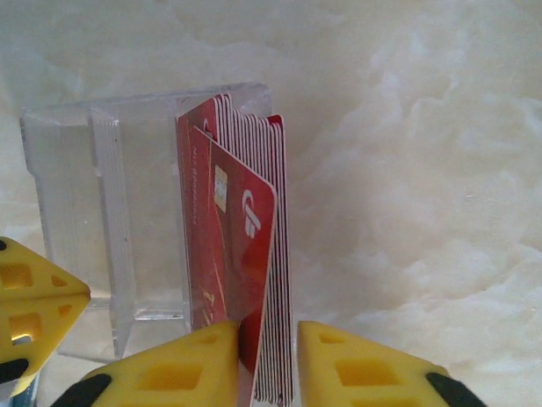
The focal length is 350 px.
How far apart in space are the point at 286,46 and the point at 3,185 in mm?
169

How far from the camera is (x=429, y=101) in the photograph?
0.517 ft

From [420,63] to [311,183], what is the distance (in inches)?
2.85

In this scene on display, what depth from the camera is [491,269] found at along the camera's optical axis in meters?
0.165

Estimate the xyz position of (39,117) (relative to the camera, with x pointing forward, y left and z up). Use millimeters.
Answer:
(179, 121, 45)

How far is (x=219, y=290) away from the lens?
0.334 ft

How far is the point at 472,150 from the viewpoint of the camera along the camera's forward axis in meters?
0.159

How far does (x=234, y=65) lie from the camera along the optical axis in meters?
0.165

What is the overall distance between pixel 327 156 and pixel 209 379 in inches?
4.84

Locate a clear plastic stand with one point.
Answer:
(83, 195)

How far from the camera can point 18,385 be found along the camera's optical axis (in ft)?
0.356

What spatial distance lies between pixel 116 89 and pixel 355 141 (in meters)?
0.121

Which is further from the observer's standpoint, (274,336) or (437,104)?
(437,104)

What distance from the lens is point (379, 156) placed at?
163 mm

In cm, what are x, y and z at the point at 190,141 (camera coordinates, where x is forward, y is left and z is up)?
(10.8, 2.5, 1.9)

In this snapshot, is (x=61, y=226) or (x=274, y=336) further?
(x=61, y=226)

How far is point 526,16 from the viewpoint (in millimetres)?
149

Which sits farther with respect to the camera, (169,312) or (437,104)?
(169,312)
